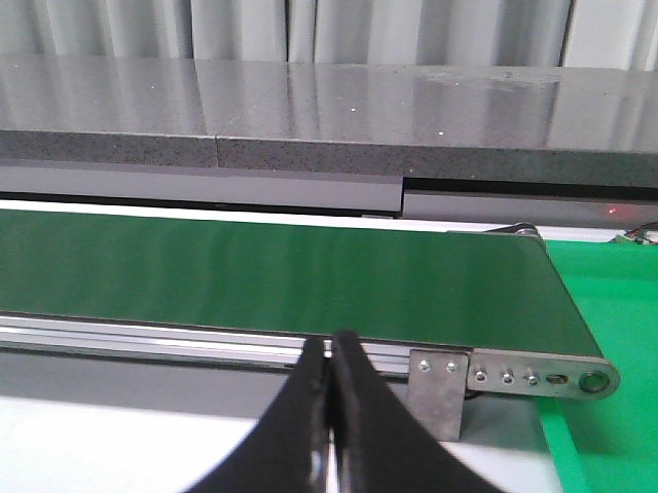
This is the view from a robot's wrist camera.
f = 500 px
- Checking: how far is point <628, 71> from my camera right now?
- 1.060m
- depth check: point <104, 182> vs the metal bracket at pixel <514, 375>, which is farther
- point <104, 182>
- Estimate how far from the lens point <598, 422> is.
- 0.333m
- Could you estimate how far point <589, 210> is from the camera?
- 0.598m
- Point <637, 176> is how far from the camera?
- 0.558m
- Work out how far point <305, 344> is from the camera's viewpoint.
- 0.105m
